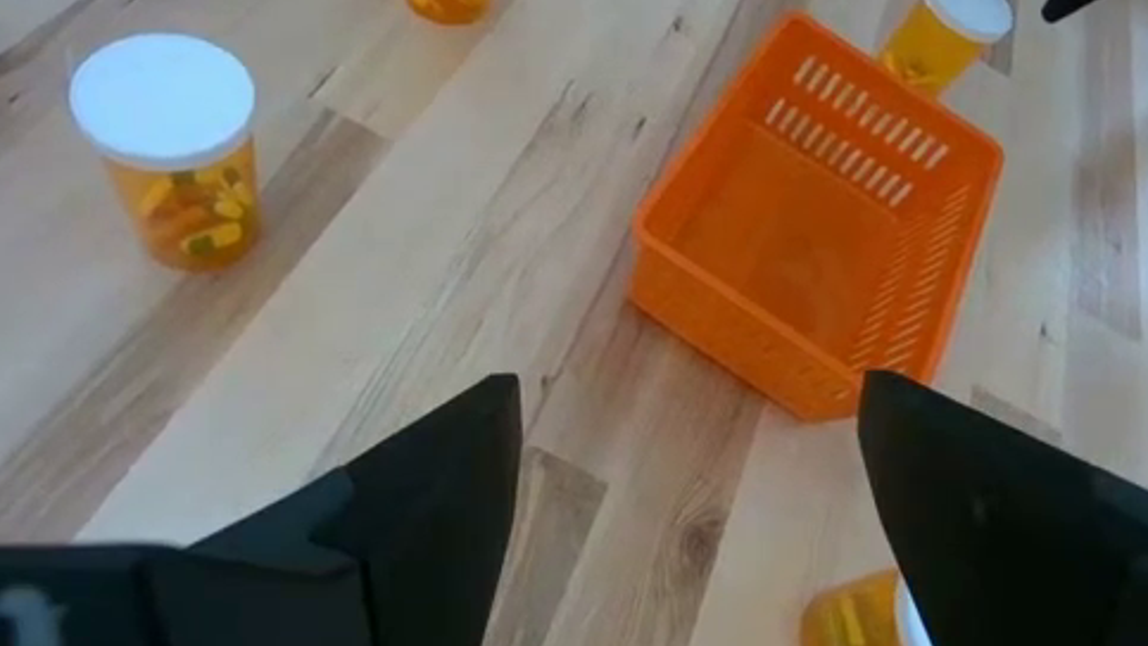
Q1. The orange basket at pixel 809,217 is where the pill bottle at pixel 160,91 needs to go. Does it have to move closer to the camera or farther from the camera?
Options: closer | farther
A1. farther

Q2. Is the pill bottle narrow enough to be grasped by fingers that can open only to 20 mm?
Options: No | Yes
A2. No

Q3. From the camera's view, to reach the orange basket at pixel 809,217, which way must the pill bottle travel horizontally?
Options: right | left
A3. right

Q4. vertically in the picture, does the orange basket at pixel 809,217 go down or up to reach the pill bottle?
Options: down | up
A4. up

